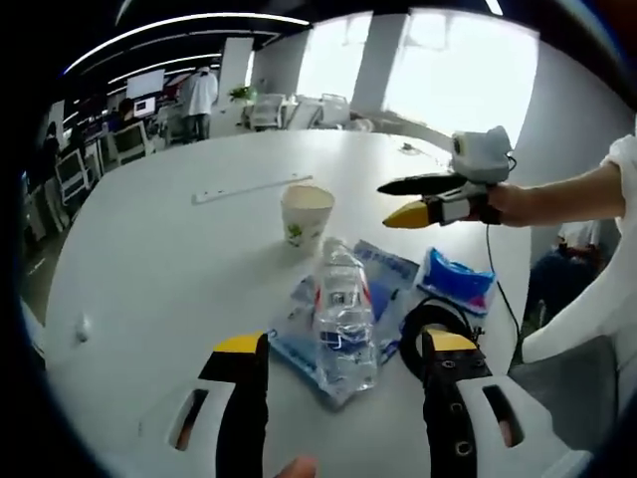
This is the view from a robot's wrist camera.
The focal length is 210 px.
Looking at point x=409, y=417 and point x=257, y=190, what sits nearer the lens is point x=409, y=417.
The z-distance from the camera to point x=226, y=117 is 2236 millimeters.
Along the viewing axis, point x=408, y=119 lies beyond point x=498, y=258 by 1761 millimeters.
Point x=496, y=153 is at a depth of 184 millimeters.
Seen from the camera, point x=291, y=380 lies at a depth of 170 millimeters.
The distance separating point x=498, y=258 and point x=291, y=380 is roughly 499 millimeters.
The distance separating point x=408, y=119 and point x=496, y=153 is roughly 2543 millimeters.
